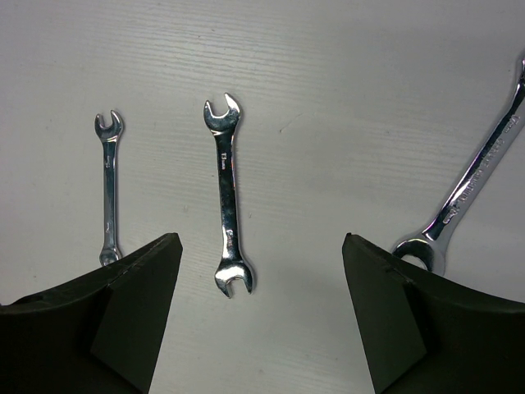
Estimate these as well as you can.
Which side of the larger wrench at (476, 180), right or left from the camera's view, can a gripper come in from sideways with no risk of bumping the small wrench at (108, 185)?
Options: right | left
right
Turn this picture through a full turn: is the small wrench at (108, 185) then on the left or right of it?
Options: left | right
left
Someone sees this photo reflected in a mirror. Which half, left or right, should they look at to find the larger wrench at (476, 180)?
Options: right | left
left
